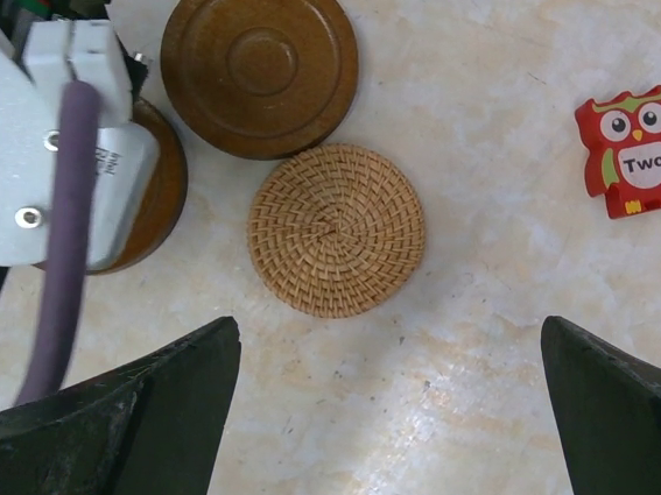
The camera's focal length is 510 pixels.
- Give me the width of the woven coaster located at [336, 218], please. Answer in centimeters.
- Around 10 centimeters across.
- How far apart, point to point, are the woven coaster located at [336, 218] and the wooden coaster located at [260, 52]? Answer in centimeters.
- That's roughly 10 centimeters.
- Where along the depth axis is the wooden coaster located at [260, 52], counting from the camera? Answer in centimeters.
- Somewhere near 29 centimeters.
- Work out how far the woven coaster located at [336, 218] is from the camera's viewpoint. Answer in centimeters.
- 29 centimeters.
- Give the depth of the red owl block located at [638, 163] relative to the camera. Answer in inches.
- Somewhere near 11 inches.
